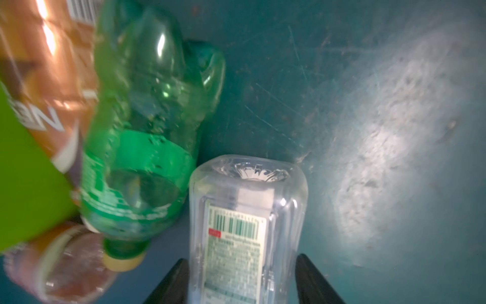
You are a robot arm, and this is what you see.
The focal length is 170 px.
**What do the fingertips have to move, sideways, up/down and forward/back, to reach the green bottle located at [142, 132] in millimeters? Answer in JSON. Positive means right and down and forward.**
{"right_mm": -47, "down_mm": -65, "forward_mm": 22}

